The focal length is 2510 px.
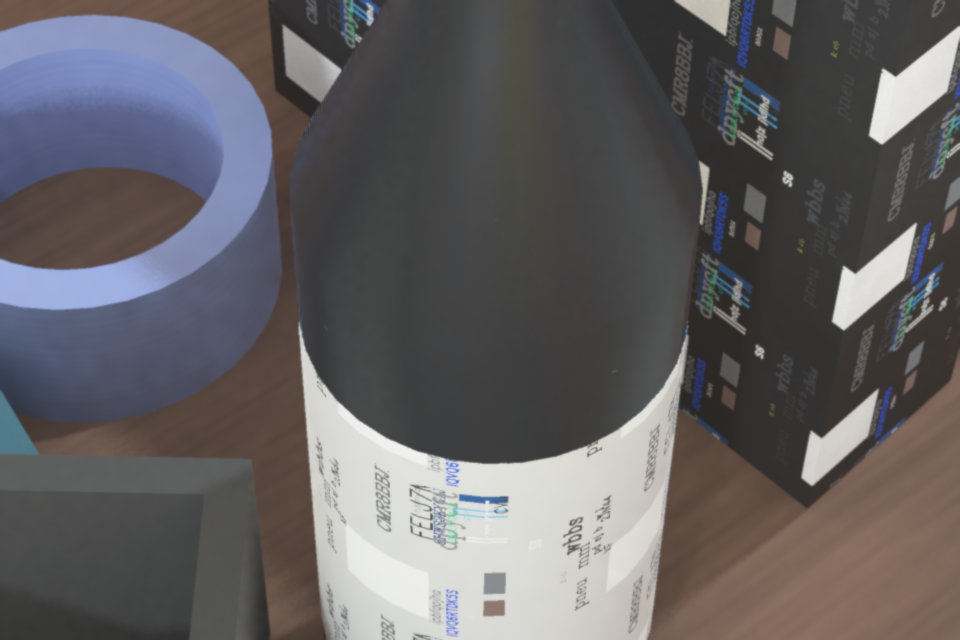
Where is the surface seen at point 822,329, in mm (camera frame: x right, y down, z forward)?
(80, 2, 587)

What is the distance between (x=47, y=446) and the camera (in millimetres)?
650

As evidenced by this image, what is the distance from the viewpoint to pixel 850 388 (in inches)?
23.95

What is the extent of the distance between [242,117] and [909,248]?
182 millimetres

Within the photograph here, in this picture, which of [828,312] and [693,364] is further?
[693,364]

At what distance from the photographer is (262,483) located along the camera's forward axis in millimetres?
644

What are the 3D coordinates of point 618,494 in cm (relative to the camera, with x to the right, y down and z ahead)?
(2.7, 3.4, 49.1)

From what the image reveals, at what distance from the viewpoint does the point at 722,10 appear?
0.544 m

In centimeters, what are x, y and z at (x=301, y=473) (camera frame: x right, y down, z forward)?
(-4.6, 3.9, 64.6)

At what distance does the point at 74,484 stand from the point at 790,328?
172 mm

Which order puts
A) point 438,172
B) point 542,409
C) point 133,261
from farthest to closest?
1. point 133,261
2. point 542,409
3. point 438,172

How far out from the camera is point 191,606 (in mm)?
590

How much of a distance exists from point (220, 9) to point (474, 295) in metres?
0.335

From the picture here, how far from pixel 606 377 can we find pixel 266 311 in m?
0.231

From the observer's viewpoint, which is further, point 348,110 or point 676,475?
point 676,475

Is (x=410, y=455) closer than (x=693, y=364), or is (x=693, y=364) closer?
(x=410, y=455)

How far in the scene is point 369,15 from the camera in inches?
25.98

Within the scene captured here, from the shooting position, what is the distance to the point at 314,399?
489 millimetres

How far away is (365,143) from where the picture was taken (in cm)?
43.2

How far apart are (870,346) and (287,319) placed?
16.4cm

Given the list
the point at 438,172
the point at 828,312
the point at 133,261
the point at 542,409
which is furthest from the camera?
the point at 133,261

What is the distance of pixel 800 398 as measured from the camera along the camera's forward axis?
0.611 meters

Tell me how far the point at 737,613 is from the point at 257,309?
15.0cm
